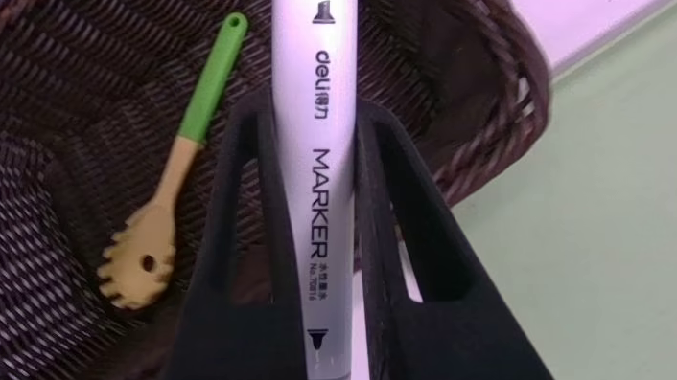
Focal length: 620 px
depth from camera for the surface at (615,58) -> Roughly 317 mm.
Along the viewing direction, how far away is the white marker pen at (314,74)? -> Roughly 123 mm.
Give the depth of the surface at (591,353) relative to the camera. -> Roughly 309 mm.
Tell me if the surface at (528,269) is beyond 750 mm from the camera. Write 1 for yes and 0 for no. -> 0
